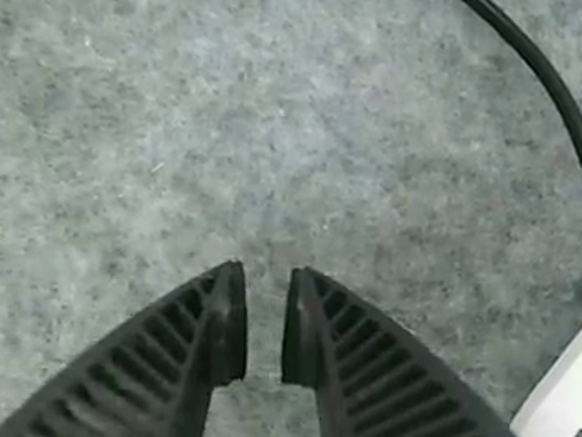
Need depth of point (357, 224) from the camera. around 16.9 cm
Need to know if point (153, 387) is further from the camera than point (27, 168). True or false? false
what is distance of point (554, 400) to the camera around 16.0 cm
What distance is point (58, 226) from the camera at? around 15.8 cm
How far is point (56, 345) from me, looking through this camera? around 15.5 cm
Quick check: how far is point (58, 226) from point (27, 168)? around 1.4 cm
